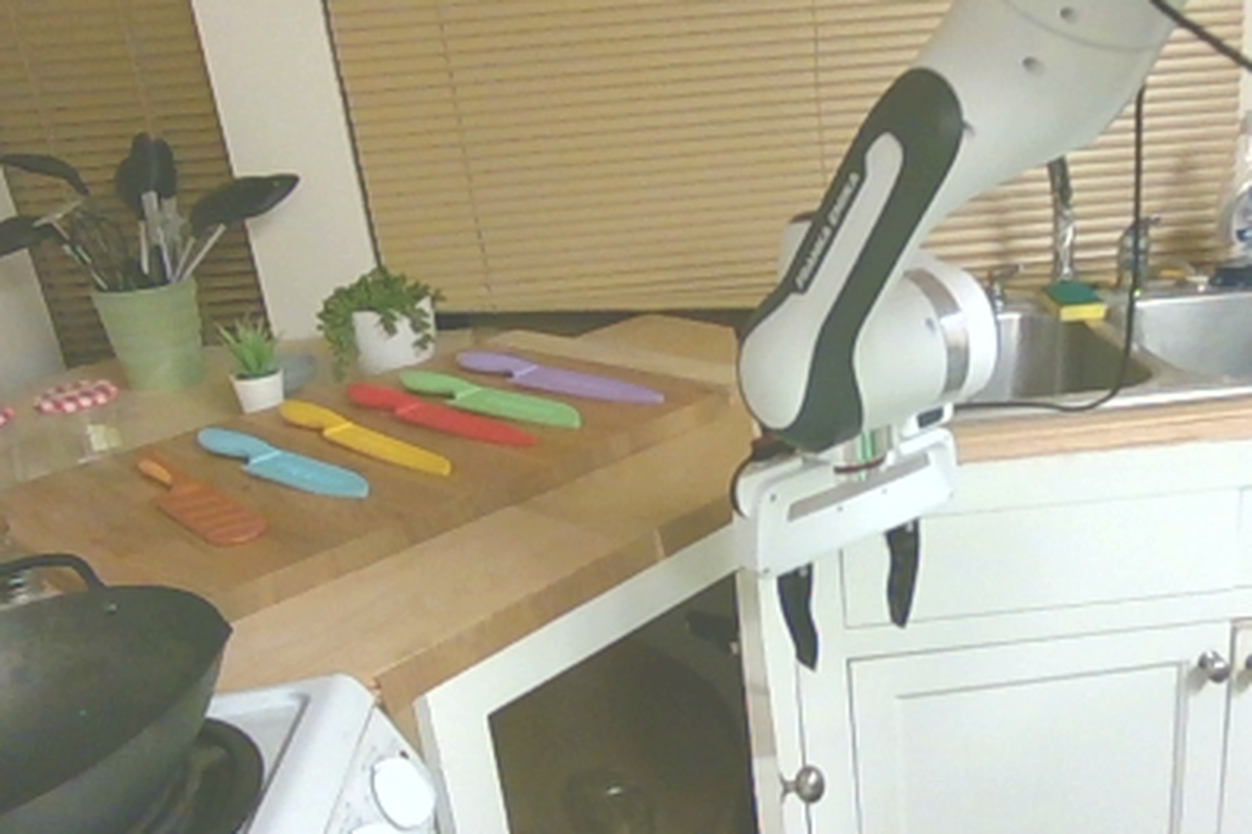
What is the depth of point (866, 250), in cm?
68.6
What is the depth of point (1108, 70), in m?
0.621
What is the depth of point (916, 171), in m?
0.652
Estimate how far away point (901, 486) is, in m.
0.966
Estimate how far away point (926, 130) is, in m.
0.642
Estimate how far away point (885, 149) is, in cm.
66.4
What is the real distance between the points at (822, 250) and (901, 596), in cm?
38.4
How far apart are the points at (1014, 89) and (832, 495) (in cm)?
37.6
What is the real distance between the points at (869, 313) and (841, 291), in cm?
2.4
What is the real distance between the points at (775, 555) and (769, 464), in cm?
6.8
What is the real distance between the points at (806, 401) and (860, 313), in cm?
6.7
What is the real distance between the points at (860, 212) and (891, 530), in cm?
36.5
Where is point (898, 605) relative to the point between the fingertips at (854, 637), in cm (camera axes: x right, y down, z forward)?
3.7, -2.5, 0.8
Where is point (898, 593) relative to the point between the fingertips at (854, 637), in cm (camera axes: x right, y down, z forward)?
3.6, -3.6, 0.3
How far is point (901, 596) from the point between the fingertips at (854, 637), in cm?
5.1
